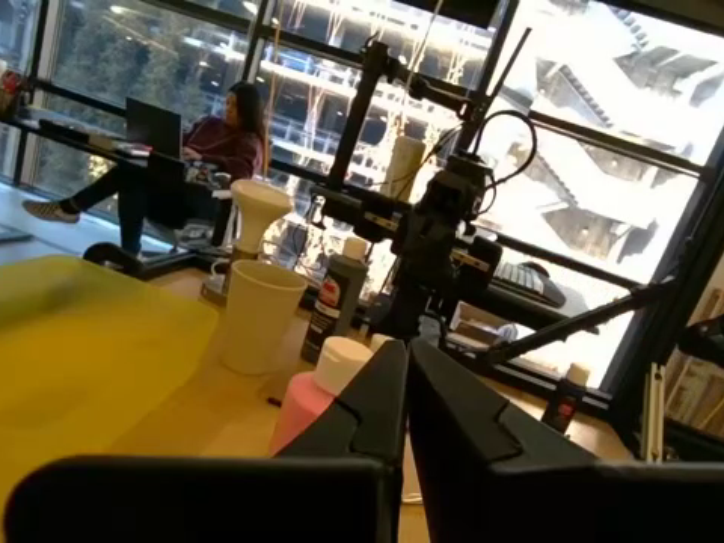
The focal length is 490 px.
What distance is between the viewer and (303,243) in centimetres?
344.7

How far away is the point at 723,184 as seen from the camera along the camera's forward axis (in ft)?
2.207

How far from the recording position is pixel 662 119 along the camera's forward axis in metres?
3.096

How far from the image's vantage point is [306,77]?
3.462 meters

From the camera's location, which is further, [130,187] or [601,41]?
[601,41]

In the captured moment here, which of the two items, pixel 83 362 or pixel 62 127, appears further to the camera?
pixel 62 127

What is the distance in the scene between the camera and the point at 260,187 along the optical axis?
0.710 m

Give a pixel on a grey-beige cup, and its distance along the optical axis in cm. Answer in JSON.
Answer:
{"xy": [260, 314], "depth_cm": 50.8}

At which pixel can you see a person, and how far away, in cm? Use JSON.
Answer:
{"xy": [211, 151], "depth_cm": 263.5}

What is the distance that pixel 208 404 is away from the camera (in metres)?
0.454

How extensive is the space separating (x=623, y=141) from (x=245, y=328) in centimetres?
331.0

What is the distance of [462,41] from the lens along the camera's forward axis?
3.337 metres

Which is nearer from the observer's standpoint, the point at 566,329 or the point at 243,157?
the point at 566,329

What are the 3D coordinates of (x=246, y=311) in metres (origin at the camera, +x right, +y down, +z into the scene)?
(-0.121, 0.042, 0.509)

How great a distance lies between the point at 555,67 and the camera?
3144 mm

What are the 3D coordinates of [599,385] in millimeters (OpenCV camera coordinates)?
(401, 193, 823)

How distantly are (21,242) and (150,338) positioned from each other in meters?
2.998

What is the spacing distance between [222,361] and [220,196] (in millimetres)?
1644

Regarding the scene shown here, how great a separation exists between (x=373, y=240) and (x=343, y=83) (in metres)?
3.066
